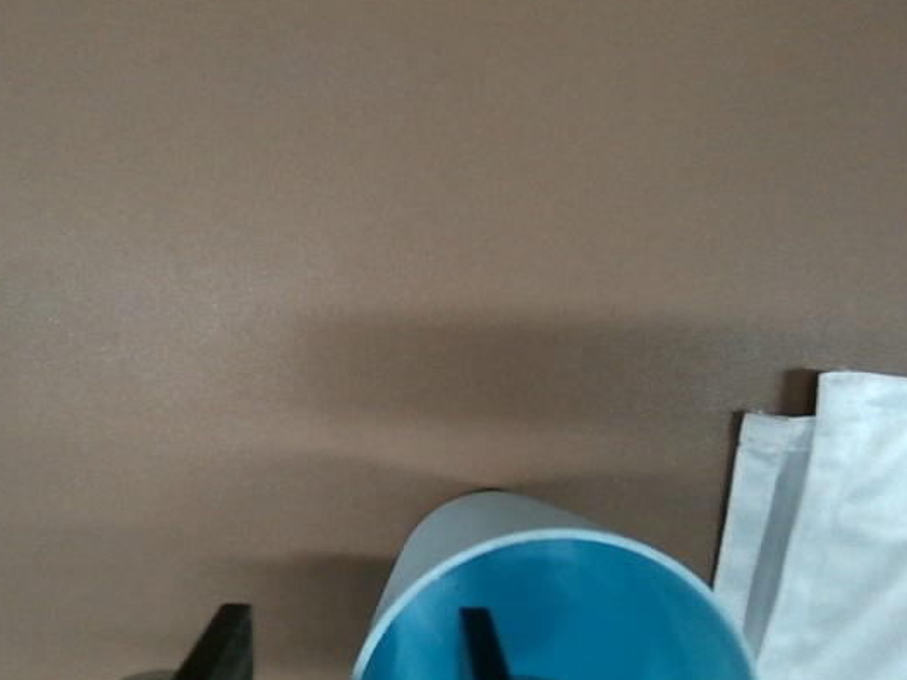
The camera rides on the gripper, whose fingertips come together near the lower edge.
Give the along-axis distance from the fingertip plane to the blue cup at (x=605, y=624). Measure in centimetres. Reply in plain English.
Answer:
The along-axis distance from the fingertips to the blue cup at (x=605, y=624) works out to 1.8 centimetres.
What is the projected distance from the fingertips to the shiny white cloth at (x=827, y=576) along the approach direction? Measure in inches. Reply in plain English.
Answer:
Measured along the approach axis, the fingertips are short of the shiny white cloth at (x=827, y=576) by 1.3 inches.
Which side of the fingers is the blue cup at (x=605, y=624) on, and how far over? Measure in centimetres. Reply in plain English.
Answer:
Seen from the wrist camera, the blue cup at (x=605, y=624) is offset from the fingertips by 6.8 centimetres to the right.
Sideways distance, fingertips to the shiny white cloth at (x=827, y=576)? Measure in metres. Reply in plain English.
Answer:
The TCP must translate sideways to align with the shiny white cloth at (x=827, y=576), by 0.139 metres to the right.
